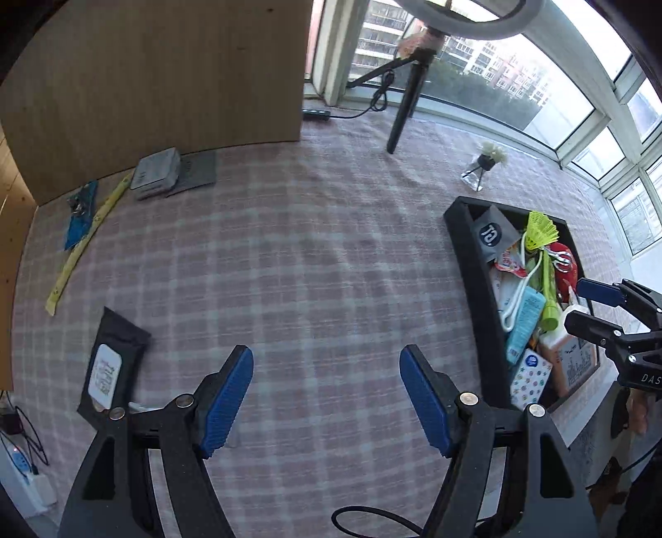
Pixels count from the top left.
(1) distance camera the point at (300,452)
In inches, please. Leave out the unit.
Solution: 7.9
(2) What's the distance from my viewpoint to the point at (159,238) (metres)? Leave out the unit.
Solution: 0.247
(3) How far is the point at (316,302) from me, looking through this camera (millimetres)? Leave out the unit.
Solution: 254
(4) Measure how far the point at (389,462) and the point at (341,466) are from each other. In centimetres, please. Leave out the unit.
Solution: 5.1
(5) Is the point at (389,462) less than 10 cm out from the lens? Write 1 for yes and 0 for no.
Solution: 0
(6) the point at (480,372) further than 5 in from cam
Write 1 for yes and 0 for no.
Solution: 1
